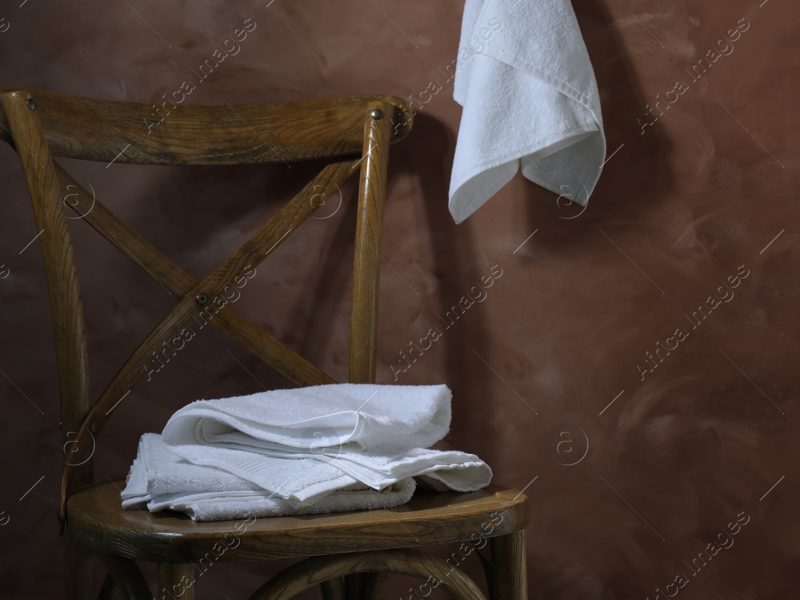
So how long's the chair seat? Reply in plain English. I'd say 370mm.
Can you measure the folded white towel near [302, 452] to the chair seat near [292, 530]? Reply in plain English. Just about 110mm.
